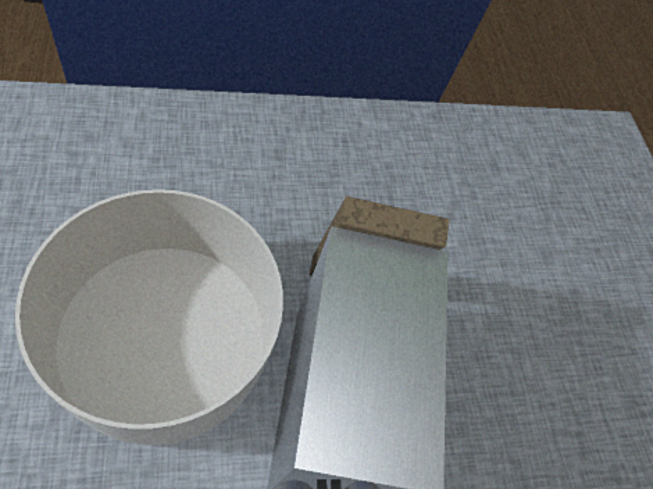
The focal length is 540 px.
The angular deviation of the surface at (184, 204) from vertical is 1 deg.
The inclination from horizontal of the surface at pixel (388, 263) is 0 deg.
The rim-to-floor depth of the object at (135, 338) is 5.5 cm.
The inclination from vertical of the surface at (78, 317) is 90 deg.
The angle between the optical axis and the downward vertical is 31 deg.
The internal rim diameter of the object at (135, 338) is 11.4 cm.
